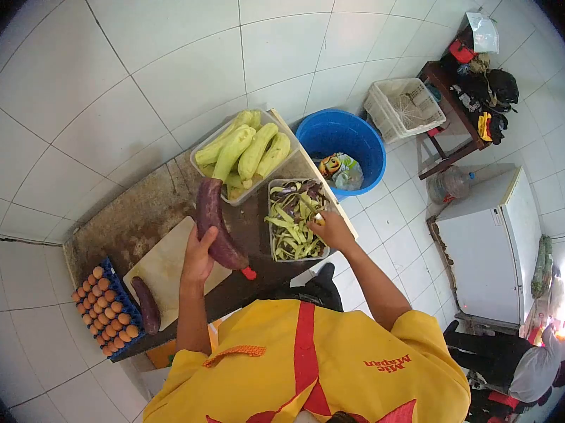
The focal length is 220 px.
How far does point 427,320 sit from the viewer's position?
316mm

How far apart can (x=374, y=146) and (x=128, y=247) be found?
1226mm

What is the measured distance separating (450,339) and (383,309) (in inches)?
75.26

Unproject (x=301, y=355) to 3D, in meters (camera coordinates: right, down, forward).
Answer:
(0.026, 0.196, 0.247)

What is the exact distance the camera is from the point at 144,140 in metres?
0.557

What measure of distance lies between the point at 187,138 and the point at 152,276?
0.504 metres

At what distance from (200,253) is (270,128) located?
1.310 ft

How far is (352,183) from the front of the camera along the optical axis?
1.160 m

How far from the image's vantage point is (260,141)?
0.551 m

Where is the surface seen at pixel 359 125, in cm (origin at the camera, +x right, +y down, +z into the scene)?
(43.2, -48.5, 110.0)

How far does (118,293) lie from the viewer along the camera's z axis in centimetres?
51.0

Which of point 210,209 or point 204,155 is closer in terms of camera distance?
point 210,209

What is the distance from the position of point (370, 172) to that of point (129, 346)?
136.6 cm

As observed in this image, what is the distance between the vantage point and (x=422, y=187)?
5.007ft

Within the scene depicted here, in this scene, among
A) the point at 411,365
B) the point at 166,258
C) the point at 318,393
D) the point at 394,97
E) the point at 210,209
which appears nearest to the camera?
the point at 318,393

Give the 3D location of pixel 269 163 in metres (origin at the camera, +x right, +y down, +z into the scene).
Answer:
(-0.034, -0.127, 0.565)

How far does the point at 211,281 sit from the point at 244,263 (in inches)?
7.86

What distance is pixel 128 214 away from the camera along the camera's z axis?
60.6 centimetres

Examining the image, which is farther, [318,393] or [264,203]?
[264,203]

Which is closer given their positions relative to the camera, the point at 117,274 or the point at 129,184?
the point at 117,274

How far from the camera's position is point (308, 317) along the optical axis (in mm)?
373

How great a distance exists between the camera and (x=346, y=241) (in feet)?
1.490

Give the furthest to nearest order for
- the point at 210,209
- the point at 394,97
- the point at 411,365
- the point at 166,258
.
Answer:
1. the point at 394,97
2. the point at 166,258
3. the point at 210,209
4. the point at 411,365
